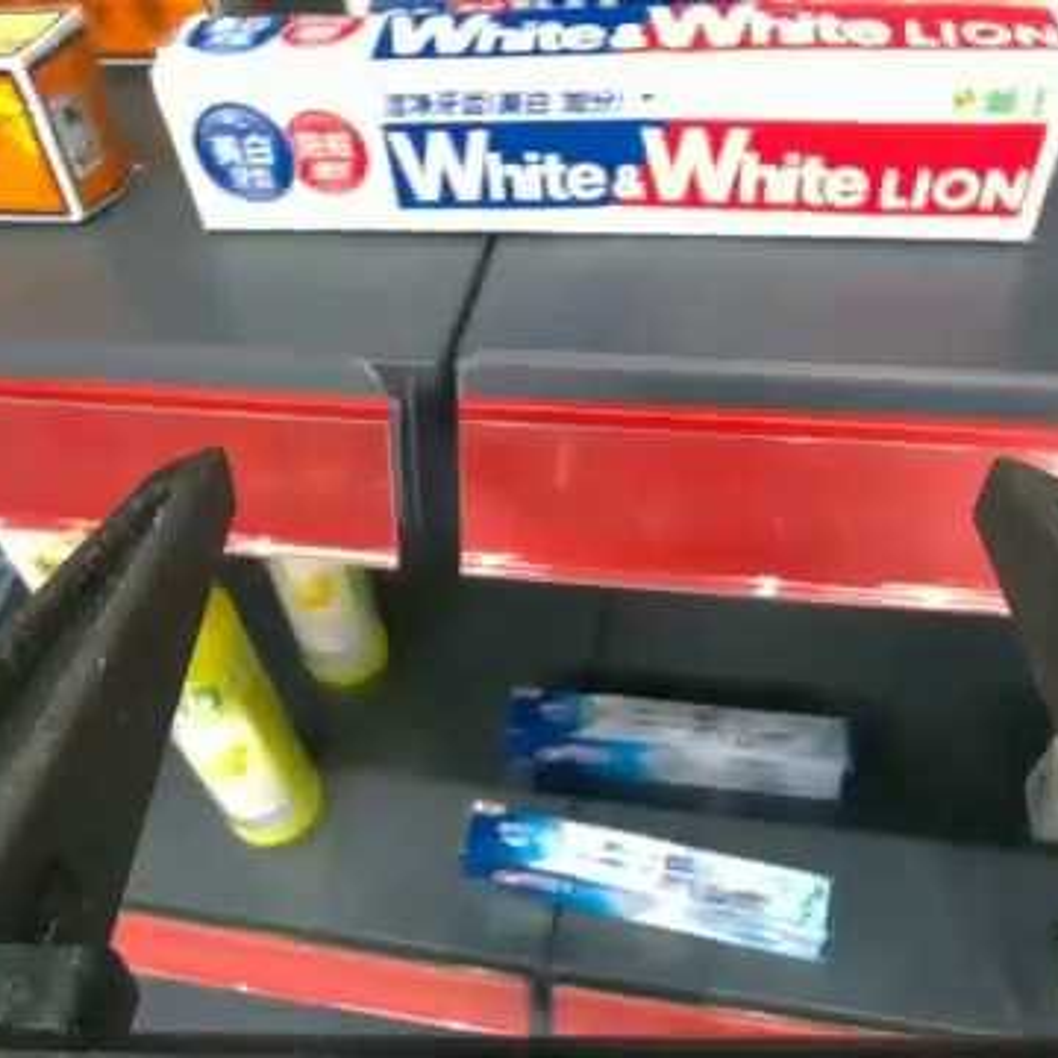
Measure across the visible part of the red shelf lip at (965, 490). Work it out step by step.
True size ~ 3.8 cm
Endpoints: (959, 608), (970, 421)
Apparent size = sqrt((970 - 959)**2 + (608 - 421)**2) = 187 px
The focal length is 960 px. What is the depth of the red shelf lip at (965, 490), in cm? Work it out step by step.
Distance from the camera = focal length * true size / apparent size = 960 * 3.8 / 187 = 19.5 cm
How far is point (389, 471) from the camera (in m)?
0.210
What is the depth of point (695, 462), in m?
0.192
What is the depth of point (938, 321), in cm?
20.1
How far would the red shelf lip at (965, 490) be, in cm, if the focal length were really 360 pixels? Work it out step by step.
Distance from the camera = focal length * true size / apparent size = 360 * 3.8 / 187 = 7.3 cm
